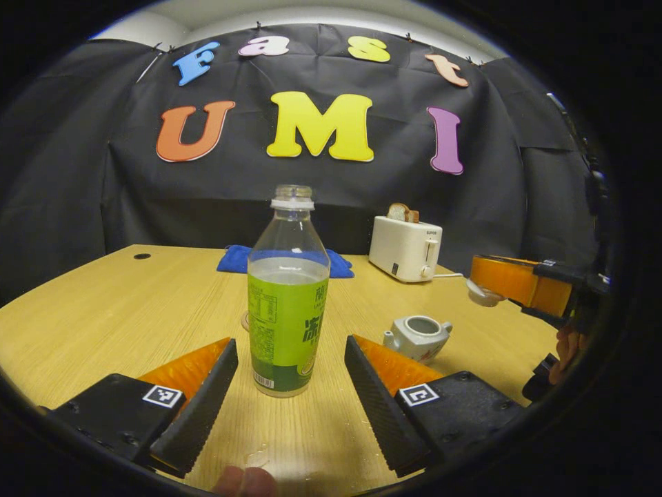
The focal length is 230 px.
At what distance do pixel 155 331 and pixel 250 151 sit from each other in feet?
1.97

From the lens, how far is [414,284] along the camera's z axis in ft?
1.60

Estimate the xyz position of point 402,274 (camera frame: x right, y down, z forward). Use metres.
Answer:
(0.169, 0.067, 0.491)

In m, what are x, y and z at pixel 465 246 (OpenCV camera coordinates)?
(0.513, -0.012, 0.711)

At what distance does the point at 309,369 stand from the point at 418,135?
0.80m

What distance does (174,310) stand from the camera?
25.3cm

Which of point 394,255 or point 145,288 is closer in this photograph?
point 145,288

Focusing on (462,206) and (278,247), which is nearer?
(278,247)

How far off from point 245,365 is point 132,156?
87.5 cm

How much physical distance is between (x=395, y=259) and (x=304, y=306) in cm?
41.2

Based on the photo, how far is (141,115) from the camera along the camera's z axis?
0.45 meters

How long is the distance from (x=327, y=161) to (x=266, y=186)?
7.93 inches

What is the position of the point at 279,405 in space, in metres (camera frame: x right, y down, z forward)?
(-0.036, 0.158, 0.142)

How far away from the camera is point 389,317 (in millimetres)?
333

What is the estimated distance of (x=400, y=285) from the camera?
1.579ft

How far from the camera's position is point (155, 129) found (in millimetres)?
489

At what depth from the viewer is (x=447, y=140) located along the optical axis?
627 mm

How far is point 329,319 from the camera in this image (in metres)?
0.31

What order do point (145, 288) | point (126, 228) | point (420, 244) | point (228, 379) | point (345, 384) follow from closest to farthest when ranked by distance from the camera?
point (228, 379) → point (345, 384) → point (145, 288) → point (420, 244) → point (126, 228)

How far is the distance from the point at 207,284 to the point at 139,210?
1.713 ft

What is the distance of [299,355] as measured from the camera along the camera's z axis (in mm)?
142

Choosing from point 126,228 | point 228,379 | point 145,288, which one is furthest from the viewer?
point 126,228

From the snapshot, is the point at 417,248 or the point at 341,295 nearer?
the point at 341,295
